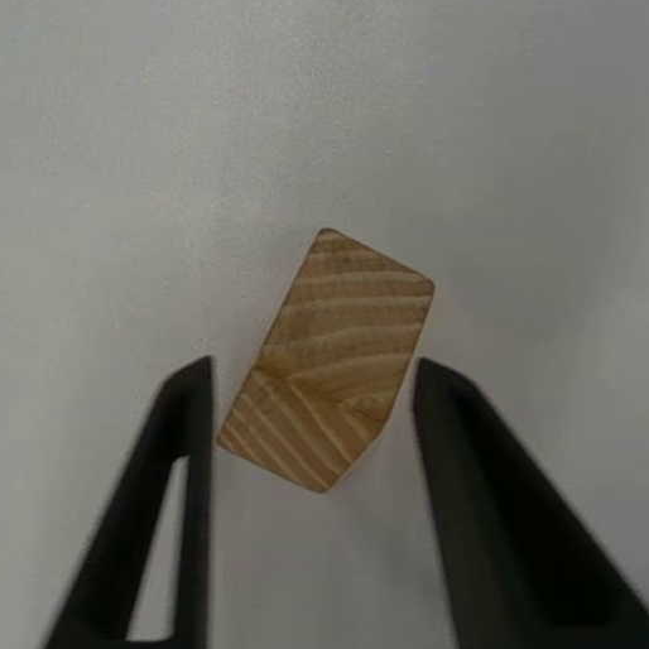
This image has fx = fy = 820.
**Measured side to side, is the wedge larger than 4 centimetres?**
no

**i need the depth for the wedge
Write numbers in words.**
fourteen centimetres

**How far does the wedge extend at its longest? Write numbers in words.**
five centimetres

